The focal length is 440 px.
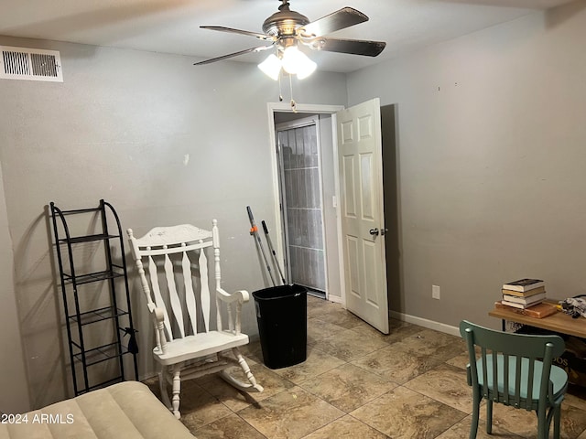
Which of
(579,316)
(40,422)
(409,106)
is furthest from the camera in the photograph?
(409,106)

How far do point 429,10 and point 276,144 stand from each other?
2884 mm

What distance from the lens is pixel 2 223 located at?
2.66 meters

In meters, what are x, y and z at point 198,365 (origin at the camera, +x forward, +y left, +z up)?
(2.89, 0.62, -0.96)

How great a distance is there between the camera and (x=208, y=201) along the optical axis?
11.3 ft

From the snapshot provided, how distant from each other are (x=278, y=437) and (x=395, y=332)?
1.72 metres

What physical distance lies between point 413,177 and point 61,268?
2.79 m

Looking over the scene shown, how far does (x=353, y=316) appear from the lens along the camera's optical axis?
4.29 metres

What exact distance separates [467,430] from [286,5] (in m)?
2.37

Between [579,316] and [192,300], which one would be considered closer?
[579,316]

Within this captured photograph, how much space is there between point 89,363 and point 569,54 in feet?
12.1

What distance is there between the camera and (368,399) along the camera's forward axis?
9.03 feet

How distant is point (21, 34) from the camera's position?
2.60 meters

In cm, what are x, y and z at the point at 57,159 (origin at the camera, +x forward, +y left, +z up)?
(281, 151, 39)

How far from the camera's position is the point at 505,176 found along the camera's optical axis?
3141 mm

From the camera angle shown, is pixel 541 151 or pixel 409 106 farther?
pixel 409 106

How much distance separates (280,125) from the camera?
5125 millimetres

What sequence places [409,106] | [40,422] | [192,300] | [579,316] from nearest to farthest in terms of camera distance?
[40,422] → [579,316] → [192,300] → [409,106]

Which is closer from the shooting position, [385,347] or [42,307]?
[42,307]

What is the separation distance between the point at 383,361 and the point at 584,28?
2.54 m

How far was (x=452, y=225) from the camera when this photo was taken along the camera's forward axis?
11.6 ft

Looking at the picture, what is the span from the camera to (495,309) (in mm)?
2877

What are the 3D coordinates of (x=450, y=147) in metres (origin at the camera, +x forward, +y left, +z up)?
(3.47, -1.25, 0.57)
